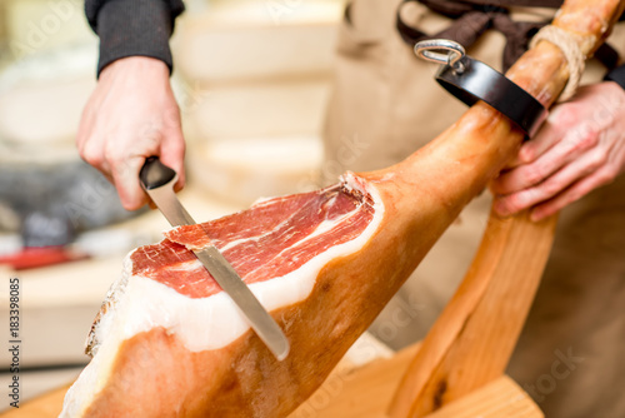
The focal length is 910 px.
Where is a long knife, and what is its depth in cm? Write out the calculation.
Position in the image: (211, 257)
Edge pixels: (144, 164), (284, 357)
Size in the image = sqrt((284 - 144)^2 + (357 - 164)^2) = 238 px
Physical size: about 24.0 cm
Distance from the camera = focal length * physical size / size in the image = 910 * 24.0 / 238 = 91.8 cm
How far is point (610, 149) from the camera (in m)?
1.177
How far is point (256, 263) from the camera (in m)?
0.935
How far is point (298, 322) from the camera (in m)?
0.938
